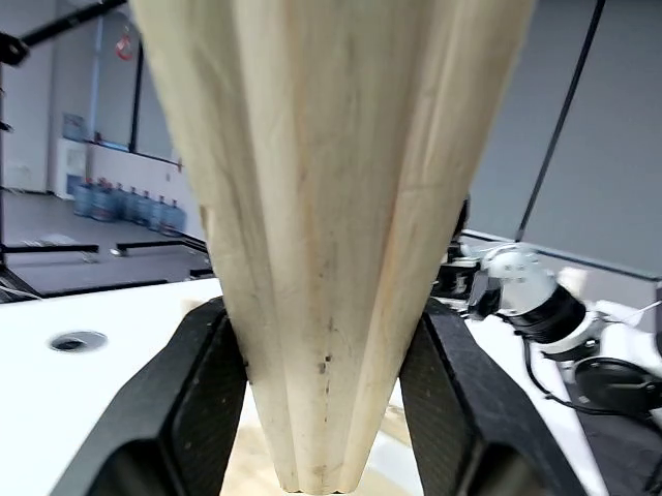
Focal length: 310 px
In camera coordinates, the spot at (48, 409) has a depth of 27.4 centimetres.
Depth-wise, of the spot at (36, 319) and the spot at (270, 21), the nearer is the spot at (270, 21).
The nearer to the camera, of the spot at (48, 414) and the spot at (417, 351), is the spot at (417, 351).
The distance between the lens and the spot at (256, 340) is 7.0 centimetres.
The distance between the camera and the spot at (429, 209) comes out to 5.2 centimetres.
